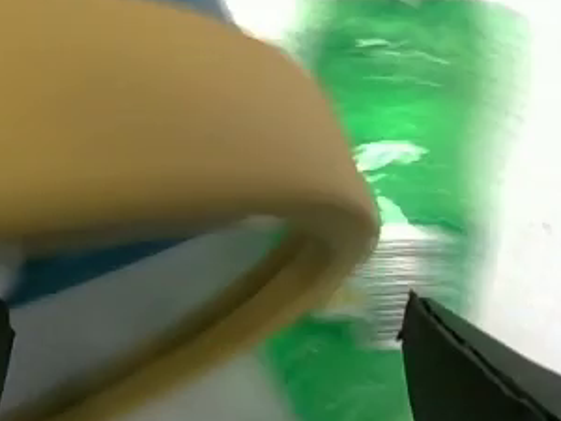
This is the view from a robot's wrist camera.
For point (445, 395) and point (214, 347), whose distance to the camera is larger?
point (214, 347)
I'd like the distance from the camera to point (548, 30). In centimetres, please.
approximately 23.9 cm
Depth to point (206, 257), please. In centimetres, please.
approximately 24.1 cm
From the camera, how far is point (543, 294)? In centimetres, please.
approximately 24.3 cm
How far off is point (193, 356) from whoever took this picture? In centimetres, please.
approximately 23.6 cm
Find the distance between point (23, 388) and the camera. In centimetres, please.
approximately 24.3 cm
